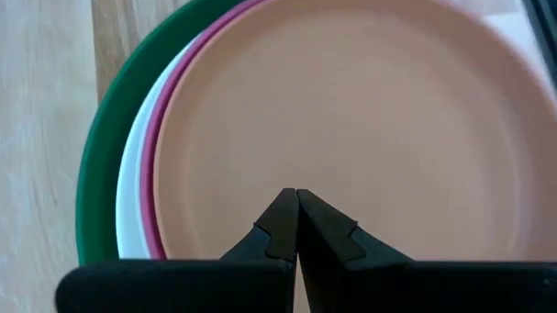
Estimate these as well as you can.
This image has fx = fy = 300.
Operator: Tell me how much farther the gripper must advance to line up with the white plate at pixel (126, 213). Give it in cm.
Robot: 3.2
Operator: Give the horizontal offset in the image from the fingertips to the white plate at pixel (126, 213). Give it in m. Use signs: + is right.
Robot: -0.081
